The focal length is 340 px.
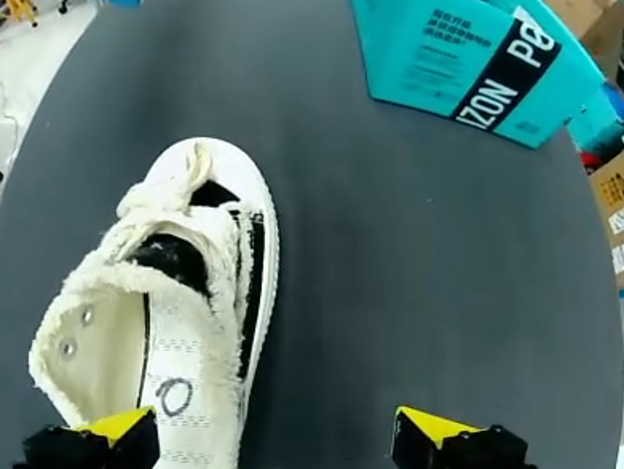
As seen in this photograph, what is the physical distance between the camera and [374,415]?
20.3 cm

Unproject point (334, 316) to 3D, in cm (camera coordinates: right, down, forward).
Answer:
(1.6, 5.6, 22.5)

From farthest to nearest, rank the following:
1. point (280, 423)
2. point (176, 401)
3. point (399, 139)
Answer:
point (399, 139) → point (280, 423) → point (176, 401)

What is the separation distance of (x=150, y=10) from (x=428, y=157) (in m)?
0.402

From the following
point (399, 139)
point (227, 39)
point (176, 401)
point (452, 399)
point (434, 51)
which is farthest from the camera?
point (227, 39)

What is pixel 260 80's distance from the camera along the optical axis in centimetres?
30.5

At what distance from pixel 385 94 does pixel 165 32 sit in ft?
0.871

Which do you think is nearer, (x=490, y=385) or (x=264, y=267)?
(x=264, y=267)

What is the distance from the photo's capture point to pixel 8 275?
0.625ft

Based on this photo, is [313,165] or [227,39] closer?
[313,165]

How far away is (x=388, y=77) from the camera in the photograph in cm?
28.9

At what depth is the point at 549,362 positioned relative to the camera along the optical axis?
245 mm

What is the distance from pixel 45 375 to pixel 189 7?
454mm

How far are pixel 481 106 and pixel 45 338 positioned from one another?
39.3 cm

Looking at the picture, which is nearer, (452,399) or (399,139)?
(452,399)

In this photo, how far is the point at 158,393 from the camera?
0.542ft

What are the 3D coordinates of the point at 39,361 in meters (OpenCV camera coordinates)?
(-0.113, 0.049, 0.098)

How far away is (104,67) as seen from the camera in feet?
0.958

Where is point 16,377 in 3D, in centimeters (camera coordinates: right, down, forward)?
(-22.1, 10.0, 16.2)

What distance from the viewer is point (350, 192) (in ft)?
0.876

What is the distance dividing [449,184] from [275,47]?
0.761ft

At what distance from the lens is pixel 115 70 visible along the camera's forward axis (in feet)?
0.954

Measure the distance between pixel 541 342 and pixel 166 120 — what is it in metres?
0.398
